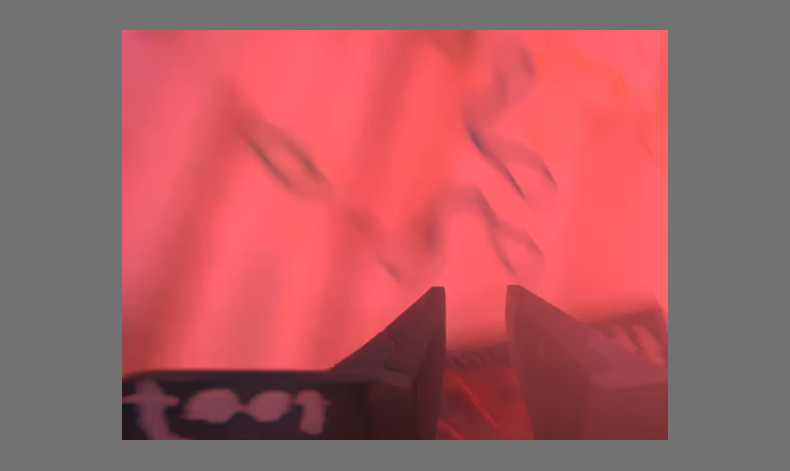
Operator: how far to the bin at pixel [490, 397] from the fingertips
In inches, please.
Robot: 5.9 inches.
